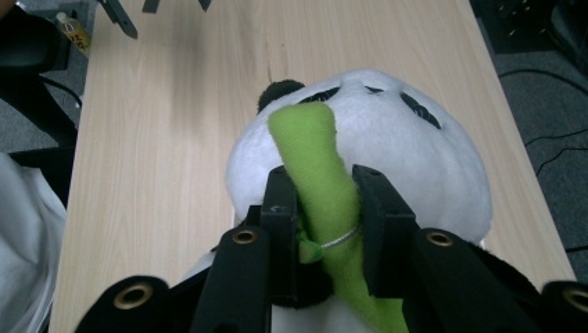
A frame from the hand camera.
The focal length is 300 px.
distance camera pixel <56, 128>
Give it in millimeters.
About 601 mm.
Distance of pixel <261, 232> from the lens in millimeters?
About 73 mm.
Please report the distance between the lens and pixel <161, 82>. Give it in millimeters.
About 430 mm.
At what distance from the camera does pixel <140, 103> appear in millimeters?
About 418 mm.
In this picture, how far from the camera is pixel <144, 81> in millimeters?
About 431 mm.
